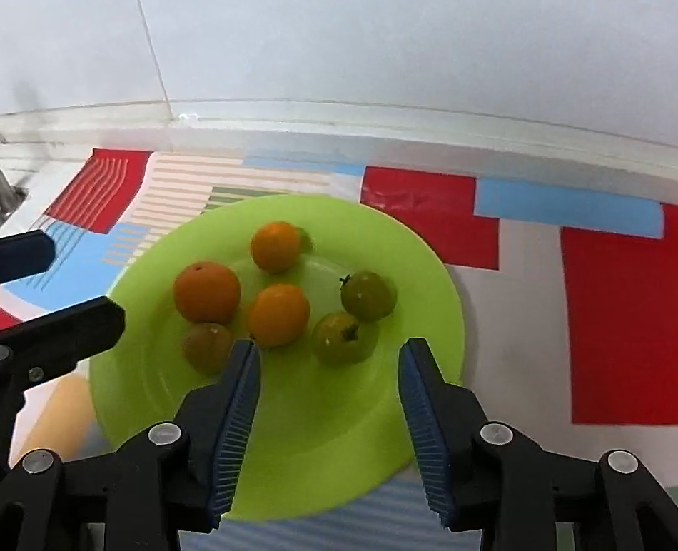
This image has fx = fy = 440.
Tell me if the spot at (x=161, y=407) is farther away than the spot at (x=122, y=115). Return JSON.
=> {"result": false}
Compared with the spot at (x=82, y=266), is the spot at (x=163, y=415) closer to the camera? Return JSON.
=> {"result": true}
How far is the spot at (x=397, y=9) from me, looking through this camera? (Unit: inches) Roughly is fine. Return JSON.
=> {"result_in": 10}
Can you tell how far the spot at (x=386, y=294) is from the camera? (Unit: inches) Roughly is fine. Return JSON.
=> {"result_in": 10}
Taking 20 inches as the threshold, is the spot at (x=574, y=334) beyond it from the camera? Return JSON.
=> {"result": false}
